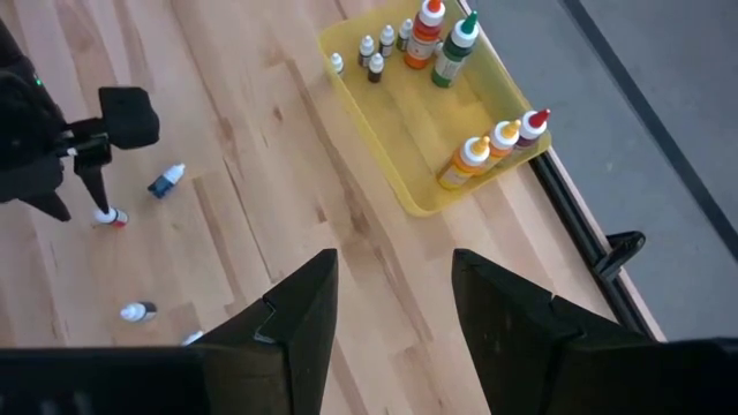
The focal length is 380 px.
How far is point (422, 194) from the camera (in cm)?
47.2
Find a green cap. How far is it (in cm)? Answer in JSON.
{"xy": [469, 22], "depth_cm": 41.3}
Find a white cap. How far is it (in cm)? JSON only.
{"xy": [377, 61], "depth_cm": 46.9}
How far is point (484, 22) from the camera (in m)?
1.601
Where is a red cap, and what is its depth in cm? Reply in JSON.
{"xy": [539, 117], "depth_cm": 39.3}
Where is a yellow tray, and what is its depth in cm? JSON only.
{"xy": [416, 119], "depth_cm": 49.7}
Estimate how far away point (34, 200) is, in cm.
32.8
